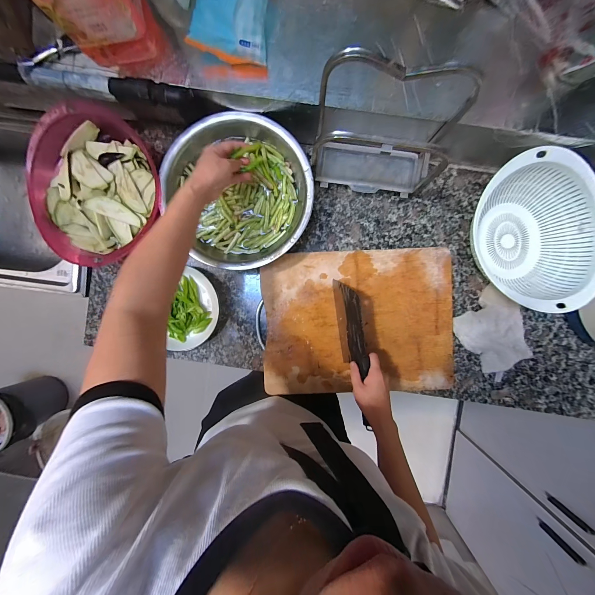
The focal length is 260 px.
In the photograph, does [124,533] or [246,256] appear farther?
[246,256]

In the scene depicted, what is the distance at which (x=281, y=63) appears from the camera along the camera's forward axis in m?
0.414

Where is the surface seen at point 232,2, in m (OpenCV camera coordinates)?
(-0.092, -0.418, 0.368)

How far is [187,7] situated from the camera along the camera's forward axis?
0.379 meters

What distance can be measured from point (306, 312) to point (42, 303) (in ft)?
6.079

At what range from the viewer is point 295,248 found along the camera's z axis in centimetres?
54.6

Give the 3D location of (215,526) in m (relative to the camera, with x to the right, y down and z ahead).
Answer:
(-0.057, 0.158, 0.179)

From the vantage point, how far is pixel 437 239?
53.9 centimetres

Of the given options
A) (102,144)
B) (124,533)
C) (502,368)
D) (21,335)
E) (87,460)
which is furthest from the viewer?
(21,335)

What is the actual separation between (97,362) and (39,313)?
186.6cm

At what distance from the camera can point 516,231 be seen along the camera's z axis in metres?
0.526

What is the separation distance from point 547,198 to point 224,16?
2.072ft

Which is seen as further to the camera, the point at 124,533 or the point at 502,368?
the point at 502,368

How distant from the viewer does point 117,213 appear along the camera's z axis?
486 mm

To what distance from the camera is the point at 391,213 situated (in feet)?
1.780

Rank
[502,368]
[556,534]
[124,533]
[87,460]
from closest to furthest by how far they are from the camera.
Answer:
[124,533], [87,460], [502,368], [556,534]

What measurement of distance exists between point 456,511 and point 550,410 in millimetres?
951

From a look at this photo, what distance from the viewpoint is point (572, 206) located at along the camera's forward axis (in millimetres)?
481

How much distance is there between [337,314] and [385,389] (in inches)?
6.59

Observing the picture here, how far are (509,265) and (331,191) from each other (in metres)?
0.393

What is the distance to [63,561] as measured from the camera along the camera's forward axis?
0.143 m

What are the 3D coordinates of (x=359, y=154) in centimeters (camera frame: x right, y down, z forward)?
(12.3, -28.5, 51.6)

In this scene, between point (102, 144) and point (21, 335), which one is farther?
point (21, 335)
